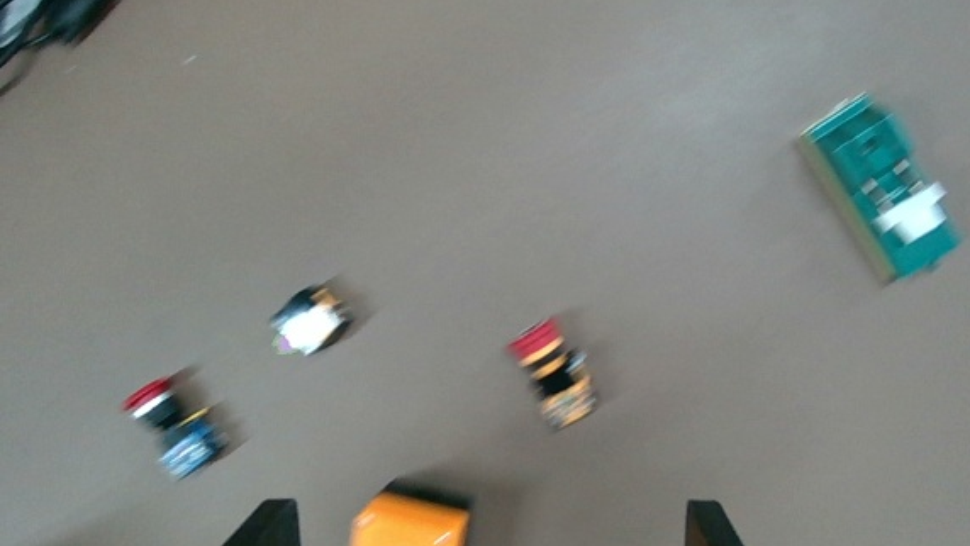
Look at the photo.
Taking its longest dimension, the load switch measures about 0.121 meters.
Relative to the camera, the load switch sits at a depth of 0.428 meters.
